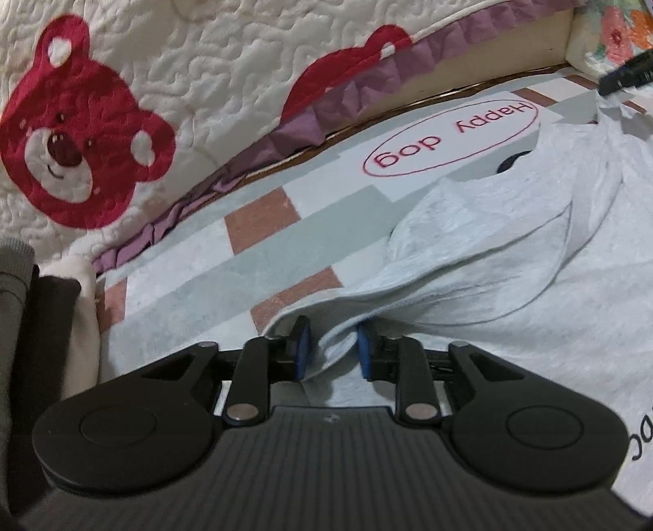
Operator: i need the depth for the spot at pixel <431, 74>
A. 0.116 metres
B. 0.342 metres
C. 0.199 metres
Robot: B. 0.342 metres
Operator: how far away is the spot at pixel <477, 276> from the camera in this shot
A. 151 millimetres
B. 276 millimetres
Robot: A. 151 millimetres
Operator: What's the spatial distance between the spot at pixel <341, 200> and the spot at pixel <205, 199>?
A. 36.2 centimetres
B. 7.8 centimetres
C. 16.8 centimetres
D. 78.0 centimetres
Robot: C. 16.8 centimetres
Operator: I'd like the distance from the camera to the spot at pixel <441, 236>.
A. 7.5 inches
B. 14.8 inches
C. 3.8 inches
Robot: A. 7.5 inches
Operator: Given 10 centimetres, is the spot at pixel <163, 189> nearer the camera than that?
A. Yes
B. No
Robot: B. No
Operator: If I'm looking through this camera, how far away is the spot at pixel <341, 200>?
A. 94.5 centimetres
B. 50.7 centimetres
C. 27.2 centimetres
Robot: C. 27.2 centimetres
